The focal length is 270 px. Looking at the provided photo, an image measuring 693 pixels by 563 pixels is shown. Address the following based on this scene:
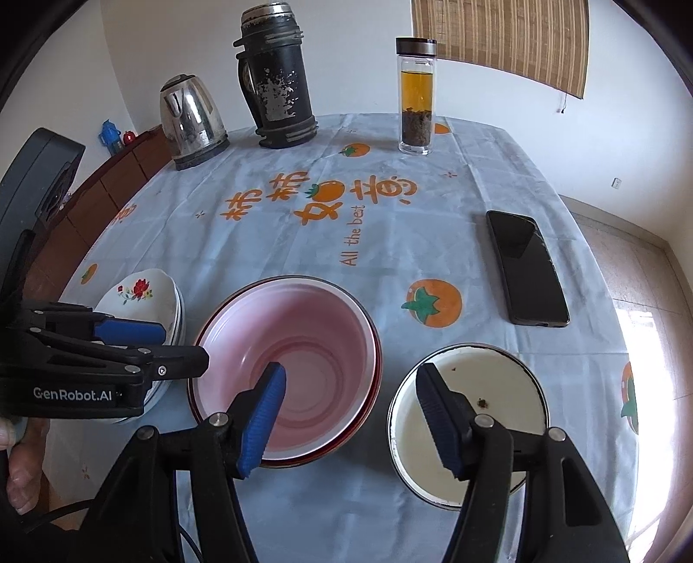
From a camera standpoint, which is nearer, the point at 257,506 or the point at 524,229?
the point at 257,506

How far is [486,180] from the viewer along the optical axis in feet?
1.15

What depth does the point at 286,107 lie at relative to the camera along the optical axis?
0.41m

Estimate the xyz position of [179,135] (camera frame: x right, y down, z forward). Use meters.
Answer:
(-0.412, -0.394, 0.458)

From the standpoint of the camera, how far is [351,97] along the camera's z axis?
54.06 inches

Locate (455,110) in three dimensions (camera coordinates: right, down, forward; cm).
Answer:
(68.2, -120.2, 128.8)

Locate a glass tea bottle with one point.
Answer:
[416, 95]

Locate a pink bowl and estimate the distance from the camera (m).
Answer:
(302, 359), 0.198 m

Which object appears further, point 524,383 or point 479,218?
point 479,218

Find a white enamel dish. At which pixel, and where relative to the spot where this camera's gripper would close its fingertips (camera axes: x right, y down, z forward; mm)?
(484,399), offset (104, 42, 47)

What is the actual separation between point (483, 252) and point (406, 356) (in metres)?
0.15

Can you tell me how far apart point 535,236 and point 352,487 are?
0.33 metres

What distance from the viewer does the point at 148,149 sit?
1.55 m

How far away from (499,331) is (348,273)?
0.507 ft

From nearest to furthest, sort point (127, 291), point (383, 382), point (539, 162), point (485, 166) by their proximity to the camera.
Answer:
point (383, 382) < point (127, 291) < point (485, 166) < point (539, 162)

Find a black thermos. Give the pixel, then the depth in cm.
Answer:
(278, 78), 35.4 cm

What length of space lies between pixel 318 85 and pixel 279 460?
1913 mm

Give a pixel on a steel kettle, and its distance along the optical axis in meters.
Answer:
(192,124), 0.450 meters

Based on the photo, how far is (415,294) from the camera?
0.791ft

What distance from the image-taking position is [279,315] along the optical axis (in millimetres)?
190

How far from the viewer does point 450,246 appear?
0.27 meters

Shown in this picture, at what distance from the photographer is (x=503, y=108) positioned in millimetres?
1162

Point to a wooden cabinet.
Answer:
(86, 207)
